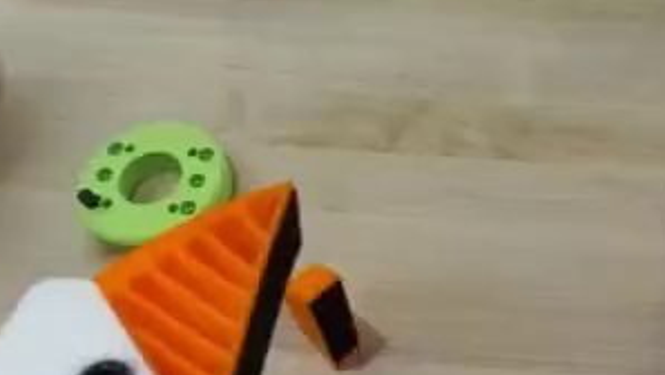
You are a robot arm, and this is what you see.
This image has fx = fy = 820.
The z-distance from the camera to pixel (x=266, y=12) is 610 millimeters.
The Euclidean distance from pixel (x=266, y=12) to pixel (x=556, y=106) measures 225 millimeters.
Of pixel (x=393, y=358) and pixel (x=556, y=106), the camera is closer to pixel (x=393, y=358).
